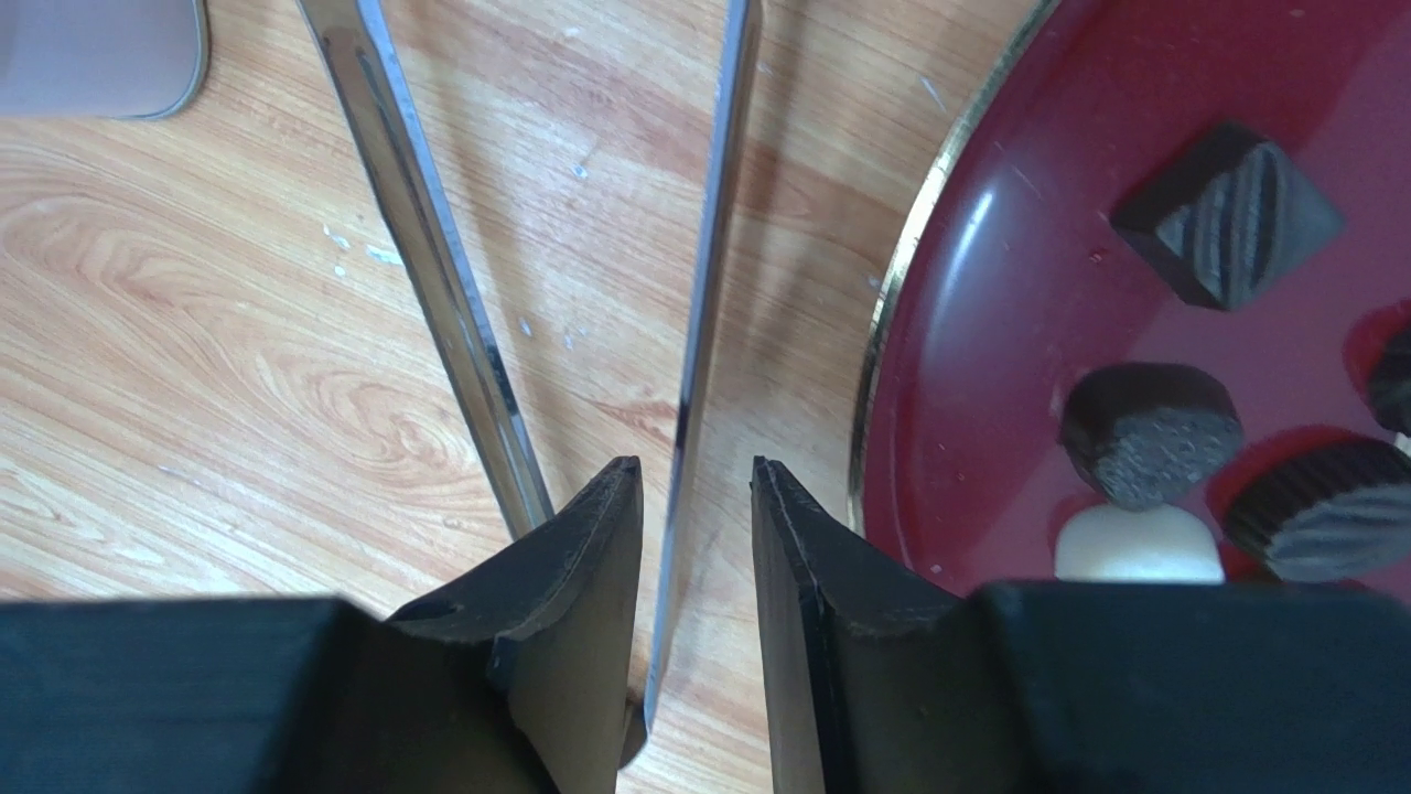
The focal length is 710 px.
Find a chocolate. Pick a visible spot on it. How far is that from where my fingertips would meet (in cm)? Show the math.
Where the fingertips would meet: pixel (693, 476), depth ~ 14.9 cm
Chocolate: pixel (1226, 216), depth ~ 12.5 cm
Ahead = object depth - fingertip depth = 12.5 - 14.9 = -2.4 cm
Right of the fingertips ~ 9.5 cm
Down from the fingertips ~ -4.9 cm
Total distance = sqrt(ahead**2 + right**2 + down**2) = sqrt((-2.4)**2 + 9.5**2 + (-4.9)**2) = 11.0 cm
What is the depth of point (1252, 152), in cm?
12.2
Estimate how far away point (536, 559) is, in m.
0.090
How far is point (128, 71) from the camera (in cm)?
14.2
